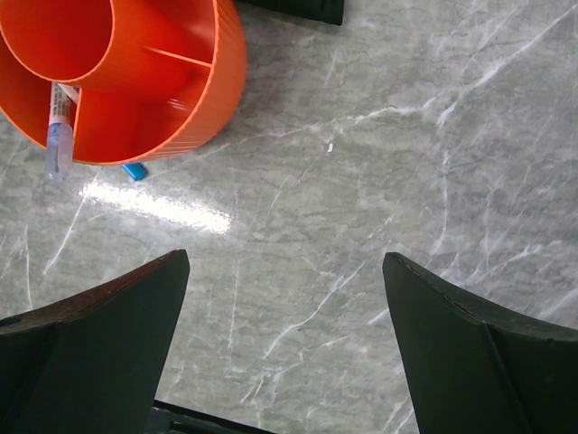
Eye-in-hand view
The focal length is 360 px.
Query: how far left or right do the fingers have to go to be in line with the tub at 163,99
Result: Left by 3.7 inches
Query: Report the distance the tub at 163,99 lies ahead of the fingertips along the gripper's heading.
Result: 5.9 inches
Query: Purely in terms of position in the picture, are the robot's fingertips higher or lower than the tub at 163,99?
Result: Lower
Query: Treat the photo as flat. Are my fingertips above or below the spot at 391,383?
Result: Above
